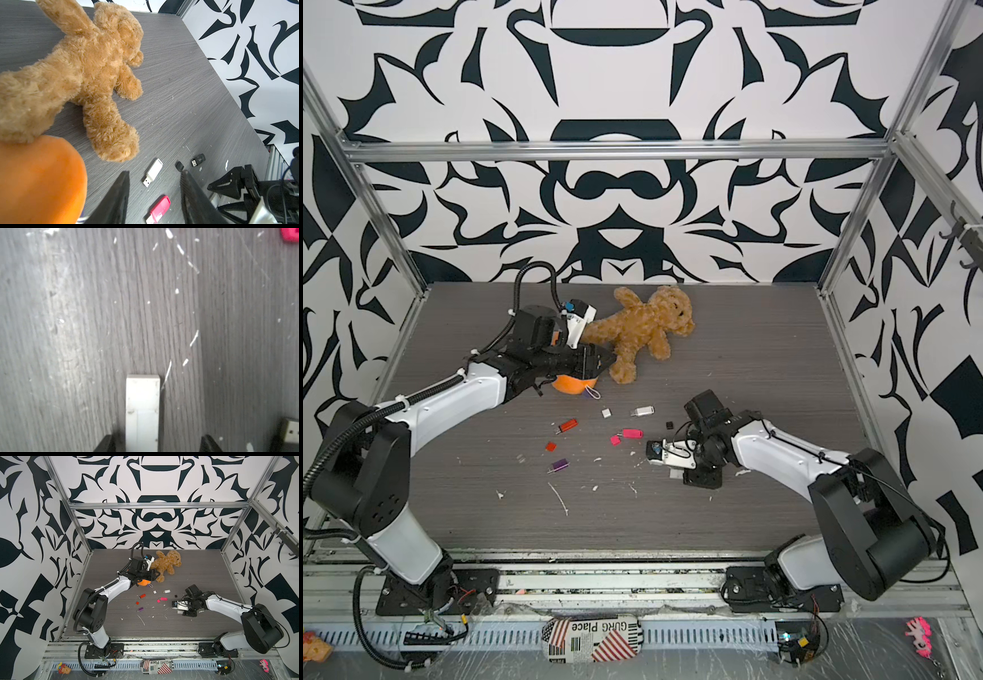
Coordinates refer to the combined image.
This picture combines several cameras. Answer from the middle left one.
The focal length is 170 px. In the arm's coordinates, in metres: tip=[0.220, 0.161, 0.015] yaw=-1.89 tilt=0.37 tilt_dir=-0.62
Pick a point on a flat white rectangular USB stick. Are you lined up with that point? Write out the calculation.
Flat white rectangular USB stick: at (142, 402)
Going straight down, the gripper lands at: (161, 437)
Gap right in the image ≈ -0.010 m
Gap up in the image ≈ 0.023 m
Image right, in the arm's axes = (cos(yaw), sin(yaw)) = (cos(-1.89), sin(-1.89)) = (-0.314, -0.949)
Image up, in the arm's axes = (-sin(yaw), cos(yaw)) = (0.949, -0.314)
Move = gap right × image right + gap up × image up = -0.010 × (-0.314, -0.949) + 0.023 × (0.949, -0.314) = (0.025, 0.002) m
New position = tip + move = (0.220, 0.161) + (0.025, 0.002) = (0.245, 0.163) m
Length of the move = √(0.025² + 0.002²) = 0.025 m
Lined up (within 0.02 m)? 0.025 ≥ 0.02, so no
